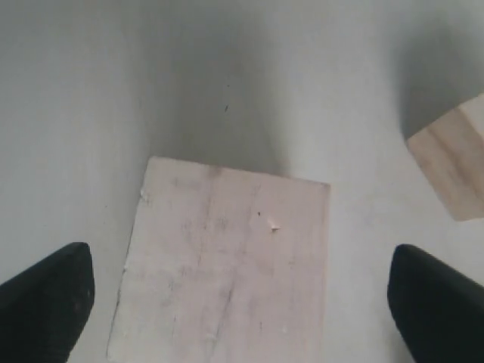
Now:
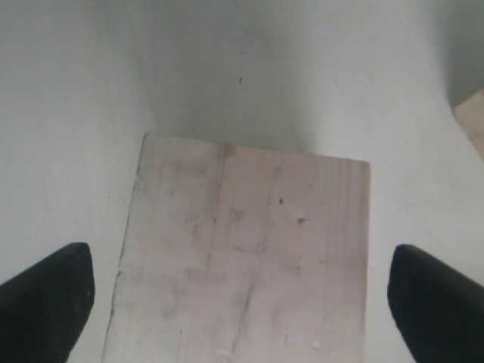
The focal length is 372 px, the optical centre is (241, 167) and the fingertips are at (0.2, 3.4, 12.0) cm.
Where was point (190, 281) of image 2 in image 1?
[184, 278]
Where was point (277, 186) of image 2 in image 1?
[257, 201]
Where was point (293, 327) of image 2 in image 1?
[266, 315]
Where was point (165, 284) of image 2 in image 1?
[163, 280]
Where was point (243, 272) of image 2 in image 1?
[227, 271]
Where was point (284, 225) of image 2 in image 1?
[261, 233]
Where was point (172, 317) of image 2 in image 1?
[167, 307]
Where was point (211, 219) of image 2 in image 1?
[202, 227]
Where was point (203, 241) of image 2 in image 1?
[194, 245]
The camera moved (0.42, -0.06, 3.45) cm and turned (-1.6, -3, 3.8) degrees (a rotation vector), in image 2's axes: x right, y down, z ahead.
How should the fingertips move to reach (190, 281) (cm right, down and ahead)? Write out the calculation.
Same point in image 1: (184, 278)
Lens distortion: small
Corrected for the turn = (184, 278) rotated by (1.6, 3, -3.8) degrees = (211, 269)
Shift in x = 211 − 190 = 21 px
Pixels from centre = 211 − 241 = -30 px
Depth = (focal length × move right − pixels from centre × move ahead) / shift = (372 × 0.42 − (-30) × 3.45) / 21 = (156.24 − (-103.5)) / 21 = 259.74 / 21 = 12.4 cm
Right of the camera = (x − centre x) × depth / focal length = (190 − 241) × 12.4 / 372 = -1.7 cm
Down from the camera = (y − centre y) × depth / focal length = (281 − 167) × 12.4 / 372 = 3.8 cm
From the fingertips = (right, down, depth) − fingertips = (-1.7, 3.8, 12.4) − (0.2, 3.4, 12.0) = (-1.9, 0.4, 0.4) cm
Between the fingers? yes
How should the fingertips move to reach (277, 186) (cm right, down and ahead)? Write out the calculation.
Same point in image 1: (257, 201)
Lens distortion: small
Corrected for the turn = (257, 201) rotated by (1.6, 3, -3.8) degrees = (278, 189)
Shift in y = 189 − 186 = 3 px, too small to triangulate
Estimated depth ≈ 12.5 cm
Right of the camera = (x − centre x) × depth / focal length = (277 − 241) × 12.5 / 372 = 1.2 cm
Down from the camera = (y − centre y) × depth / focal length = (186 − 167) × 12.5 / 372 = 0.6 cm
From the fingertips = (right, down, depth) − fingertips = (1.2, 0.6, 12.5) − (0.2, 3.4, 12.0) = (1.0, -2.8, 0.5) cm
Between the fingers? no
